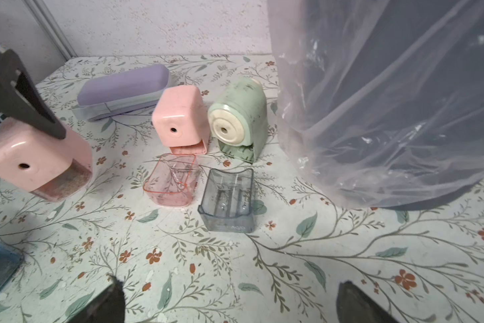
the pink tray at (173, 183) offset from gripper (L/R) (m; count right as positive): -0.085
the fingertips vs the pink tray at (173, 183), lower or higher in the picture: lower
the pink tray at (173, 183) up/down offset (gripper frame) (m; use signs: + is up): -0.064
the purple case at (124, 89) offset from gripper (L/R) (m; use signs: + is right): -0.203
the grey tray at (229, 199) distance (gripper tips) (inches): 7.2
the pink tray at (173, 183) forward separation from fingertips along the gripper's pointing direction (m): 0.208
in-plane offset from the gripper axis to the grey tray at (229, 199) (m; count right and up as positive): (-0.006, -0.066)
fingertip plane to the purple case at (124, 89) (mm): 365
